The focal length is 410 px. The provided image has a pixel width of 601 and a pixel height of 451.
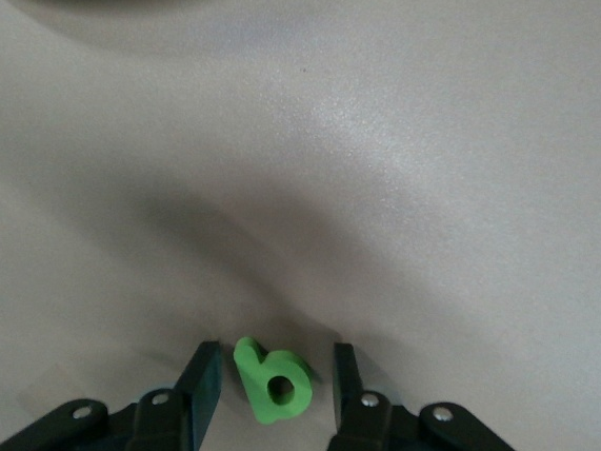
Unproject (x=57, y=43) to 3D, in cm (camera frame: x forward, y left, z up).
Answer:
(14.4, 8.7, 6.5)

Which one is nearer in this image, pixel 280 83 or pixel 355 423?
pixel 355 423

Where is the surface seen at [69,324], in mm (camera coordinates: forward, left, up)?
(158, 89, -38)

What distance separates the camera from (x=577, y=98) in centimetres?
14.5

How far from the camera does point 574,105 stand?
5.71 inches

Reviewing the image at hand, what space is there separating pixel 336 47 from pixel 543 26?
2.94 inches

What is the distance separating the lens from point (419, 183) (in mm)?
149

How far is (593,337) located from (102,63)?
0.21 m

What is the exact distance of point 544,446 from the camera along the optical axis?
16.2 centimetres

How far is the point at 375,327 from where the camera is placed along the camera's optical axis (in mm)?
157

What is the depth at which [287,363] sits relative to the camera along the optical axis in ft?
0.49

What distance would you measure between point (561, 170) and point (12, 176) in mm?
203

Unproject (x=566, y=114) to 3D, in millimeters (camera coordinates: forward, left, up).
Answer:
(146, -97, 41)

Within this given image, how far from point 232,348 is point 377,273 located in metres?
0.06

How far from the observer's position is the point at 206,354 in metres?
0.14

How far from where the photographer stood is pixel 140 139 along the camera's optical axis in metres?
0.15

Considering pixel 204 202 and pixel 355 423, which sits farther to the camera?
pixel 204 202

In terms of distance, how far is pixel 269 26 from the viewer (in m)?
0.14

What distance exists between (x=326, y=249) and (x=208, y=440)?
0.09 meters

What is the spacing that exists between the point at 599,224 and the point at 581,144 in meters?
0.03

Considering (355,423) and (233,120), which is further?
(233,120)
